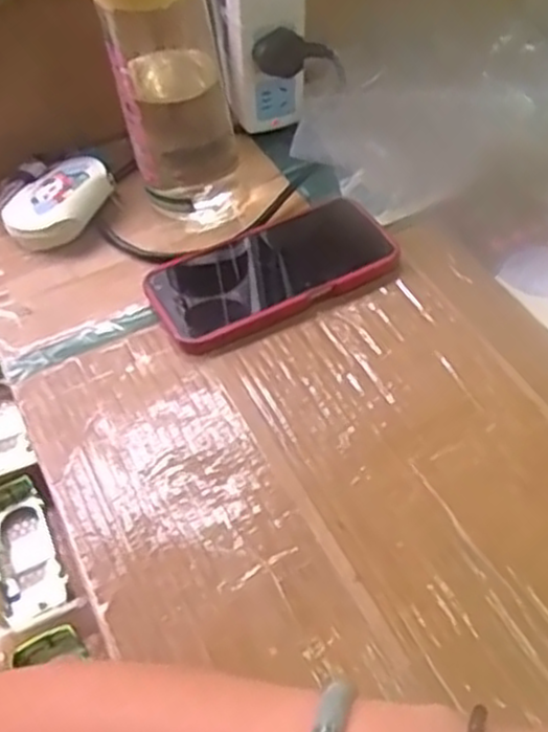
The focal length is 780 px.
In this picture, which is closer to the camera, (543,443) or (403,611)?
(403,611)

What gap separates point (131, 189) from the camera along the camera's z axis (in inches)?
24.09

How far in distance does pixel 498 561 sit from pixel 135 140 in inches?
14.65

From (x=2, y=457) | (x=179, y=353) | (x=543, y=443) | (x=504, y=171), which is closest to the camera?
(x=543, y=443)

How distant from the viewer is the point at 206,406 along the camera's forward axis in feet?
1.550

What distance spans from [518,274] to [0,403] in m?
0.538

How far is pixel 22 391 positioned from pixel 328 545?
0.713 feet

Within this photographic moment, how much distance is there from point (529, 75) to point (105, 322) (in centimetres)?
38.2

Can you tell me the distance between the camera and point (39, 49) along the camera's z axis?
0.631 m

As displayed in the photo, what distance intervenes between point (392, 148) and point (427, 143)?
2.7 cm

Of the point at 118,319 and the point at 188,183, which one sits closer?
the point at 118,319

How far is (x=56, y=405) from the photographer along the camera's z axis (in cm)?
48.6

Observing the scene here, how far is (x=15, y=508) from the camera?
0.725m

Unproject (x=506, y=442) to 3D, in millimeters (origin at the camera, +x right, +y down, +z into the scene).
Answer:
(137, 45, 448)

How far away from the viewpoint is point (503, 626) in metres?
0.384

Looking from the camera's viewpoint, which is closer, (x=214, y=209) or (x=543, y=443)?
(x=543, y=443)

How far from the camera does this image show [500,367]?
0.484m

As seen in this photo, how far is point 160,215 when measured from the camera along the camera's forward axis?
58.9 cm

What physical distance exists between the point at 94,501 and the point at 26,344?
14.3cm

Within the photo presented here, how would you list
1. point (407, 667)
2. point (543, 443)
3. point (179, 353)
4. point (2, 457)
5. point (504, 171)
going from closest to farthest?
1. point (407, 667)
2. point (543, 443)
3. point (179, 353)
4. point (504, 171)
5. point (2, 457)

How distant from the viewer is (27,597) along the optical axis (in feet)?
2.210

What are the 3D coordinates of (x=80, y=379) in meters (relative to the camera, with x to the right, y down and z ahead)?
(-0.118, 0.008, 0.496)

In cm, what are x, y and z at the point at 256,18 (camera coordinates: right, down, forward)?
(-1.1, -25.0, 56.6)
